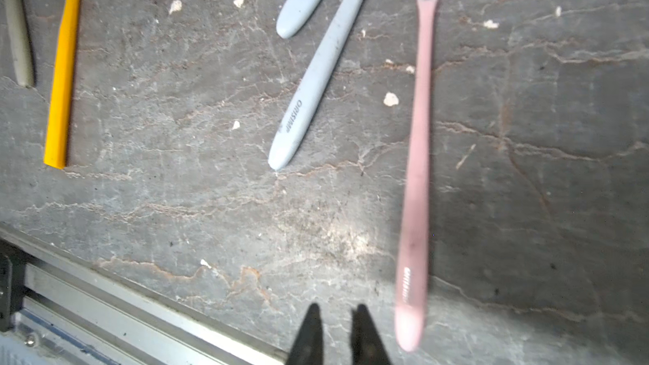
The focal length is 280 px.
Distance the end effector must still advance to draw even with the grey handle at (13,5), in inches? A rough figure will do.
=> Close to 8 in.
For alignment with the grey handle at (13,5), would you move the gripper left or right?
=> The answer is left.
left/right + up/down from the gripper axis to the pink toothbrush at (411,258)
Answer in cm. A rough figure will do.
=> The gripper should go 4 cm to the right and 2 cm down.
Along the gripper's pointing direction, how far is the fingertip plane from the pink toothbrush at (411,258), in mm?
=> Approx. 46 mm.
